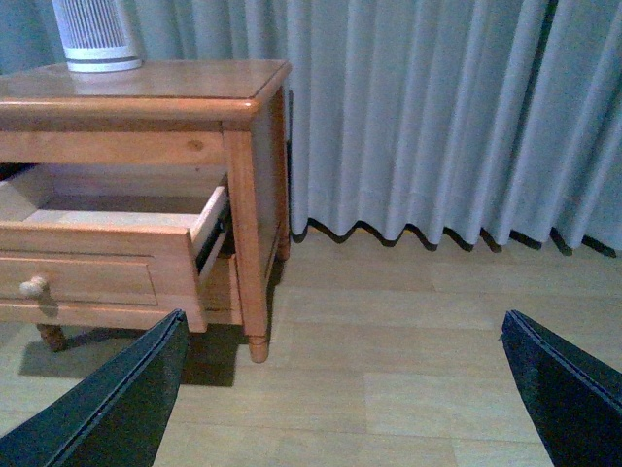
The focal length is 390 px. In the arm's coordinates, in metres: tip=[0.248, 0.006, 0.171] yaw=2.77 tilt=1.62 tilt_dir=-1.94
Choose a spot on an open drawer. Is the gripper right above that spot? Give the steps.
Open drawer: pixel (97, 277)
Where the gripper would land: below the picture
Offset right in the picture ≈ -0.251 m
Offset up in the picture ≈ 0.277 m
Picture right, in the arm's axes = (cos(yaw), sin(yaw)) = (cos(2.77), sin(2.77)) = (-0.932, 0.363)
Picture up, in the arm's axes = (-sin(yaw), cos(yaw)) = (-0.363, -0.932)
Move = offset right * picture right + offset up * picture up = -0.251 * (-0.932, 0.363) + 0.277 * (-0.363, -0.932) = (0.133, -0.349) m
New position = tip + move = (0.248, 0.006) + (0.133, -0.349) = (0.381, -0.343) m
Length of the move = sqrt(0.133^2 + (-0.349)^2) = 0.373 m
Lined up (within 0.02 m)? 0.373 >= 0.02, so no
